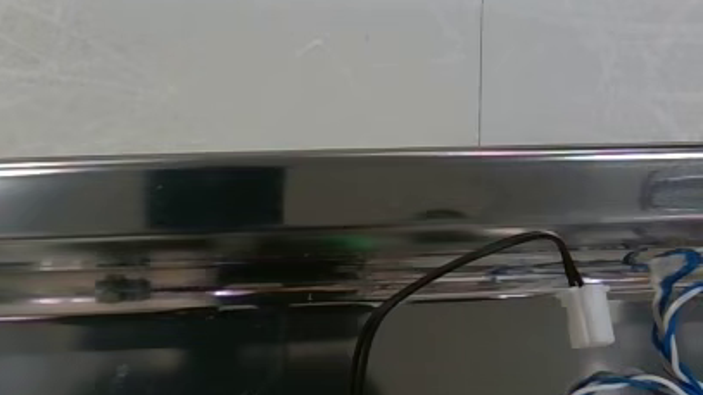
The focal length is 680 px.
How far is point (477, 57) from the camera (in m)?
0.130
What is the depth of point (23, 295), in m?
0.127
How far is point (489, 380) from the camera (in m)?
0.140
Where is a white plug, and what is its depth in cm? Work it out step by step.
Pixel: (589, 313)
Edges: (581, 287), (591, 348)
Span in pixels = √((591 − 581)² + (348 − 287)²) = 62 px
True span ≈ 1.3 cm
Depth = focal length × true span / span in pixels = 680 × 1.3 / 62 = 14.3 cm
